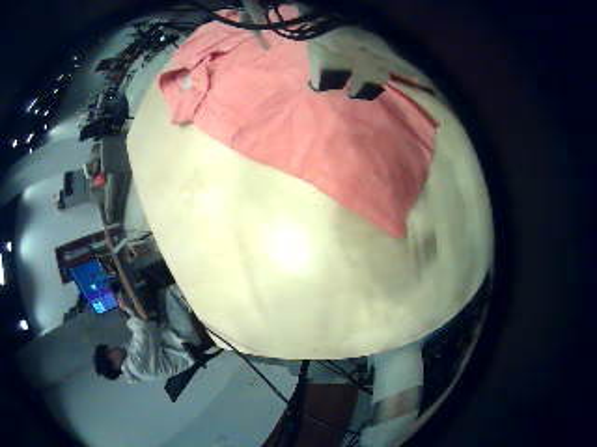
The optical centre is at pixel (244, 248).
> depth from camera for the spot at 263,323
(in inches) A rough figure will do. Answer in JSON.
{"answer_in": 8}
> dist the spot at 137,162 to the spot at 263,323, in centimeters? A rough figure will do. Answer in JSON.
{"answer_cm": 50}
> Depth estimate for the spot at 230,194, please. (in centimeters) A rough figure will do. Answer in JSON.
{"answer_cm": 17}
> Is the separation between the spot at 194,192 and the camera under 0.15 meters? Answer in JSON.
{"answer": false}
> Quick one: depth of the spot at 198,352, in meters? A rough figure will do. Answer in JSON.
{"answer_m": 0.86}
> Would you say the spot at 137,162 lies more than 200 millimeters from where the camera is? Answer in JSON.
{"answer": true}
